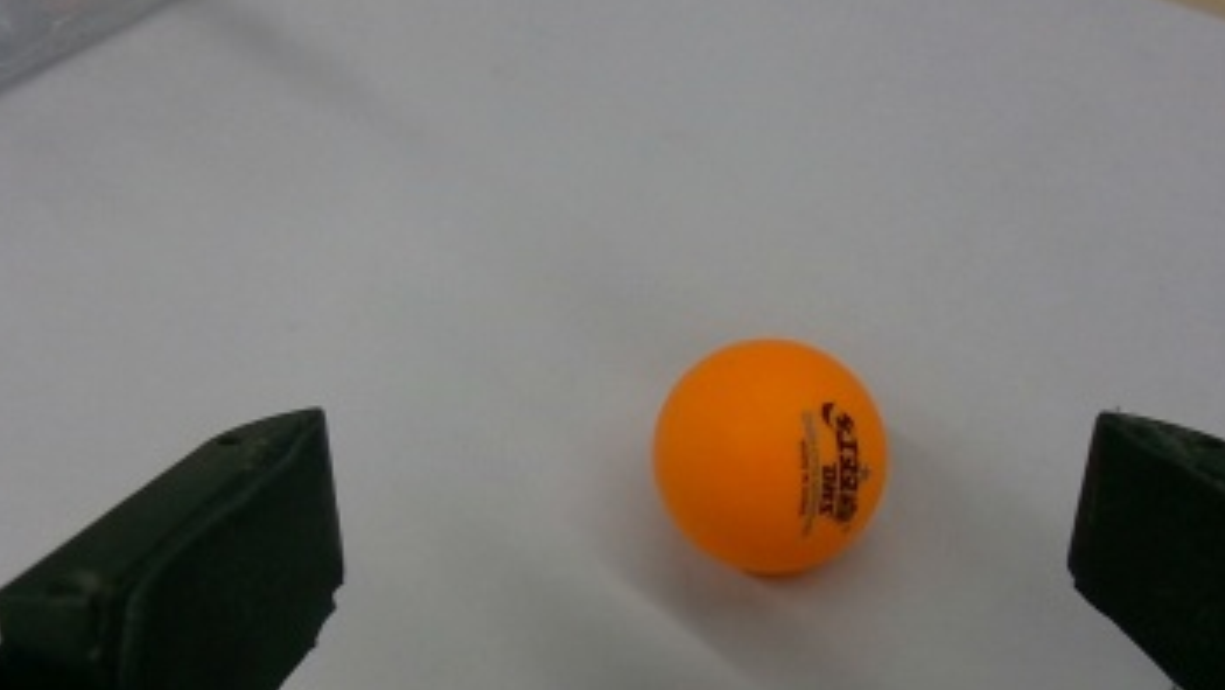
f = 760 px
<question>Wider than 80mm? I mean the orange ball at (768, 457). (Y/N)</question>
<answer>N</answer>
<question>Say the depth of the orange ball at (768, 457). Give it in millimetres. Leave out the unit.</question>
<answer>114</answer>
